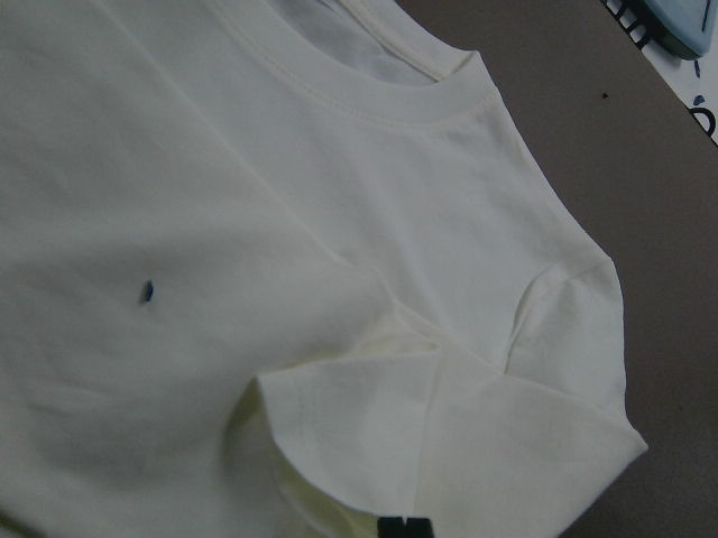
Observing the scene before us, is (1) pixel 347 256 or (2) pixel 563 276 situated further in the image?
(2) pixel 563 276

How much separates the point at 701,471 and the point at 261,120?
32.6cm

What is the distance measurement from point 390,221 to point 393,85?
7.1 cm

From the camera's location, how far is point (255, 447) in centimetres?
17.4

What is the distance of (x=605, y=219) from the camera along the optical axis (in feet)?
1.061

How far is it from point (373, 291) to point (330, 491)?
85mm

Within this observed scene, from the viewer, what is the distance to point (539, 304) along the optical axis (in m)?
0.273

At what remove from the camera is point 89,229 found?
0.545 ft

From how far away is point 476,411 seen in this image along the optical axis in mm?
227

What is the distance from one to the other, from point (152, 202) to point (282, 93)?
76 millimetres

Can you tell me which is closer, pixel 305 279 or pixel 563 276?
pixel 305 279

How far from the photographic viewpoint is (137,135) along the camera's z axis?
0.183m

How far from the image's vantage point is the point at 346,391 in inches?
7.02

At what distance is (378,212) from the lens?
233 mm

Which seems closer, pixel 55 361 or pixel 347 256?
pixel 55 361

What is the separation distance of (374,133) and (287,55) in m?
0.051

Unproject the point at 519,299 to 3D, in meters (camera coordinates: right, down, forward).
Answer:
(0.083, 0.017, 0.269)

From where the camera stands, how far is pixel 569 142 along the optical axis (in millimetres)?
323

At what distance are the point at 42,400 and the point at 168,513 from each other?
0.049 metres

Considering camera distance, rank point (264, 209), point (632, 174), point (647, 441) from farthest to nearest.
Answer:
point (632, 174) > point (647, 441) > point (264, 209)

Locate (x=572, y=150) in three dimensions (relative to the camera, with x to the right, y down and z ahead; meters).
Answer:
(0.132, -0.073, 0.322)

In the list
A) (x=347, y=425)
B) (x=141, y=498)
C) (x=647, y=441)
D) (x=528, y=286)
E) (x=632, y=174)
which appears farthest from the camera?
(x=632, y=174)

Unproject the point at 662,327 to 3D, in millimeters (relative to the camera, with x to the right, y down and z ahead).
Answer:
(191, 38, 328)
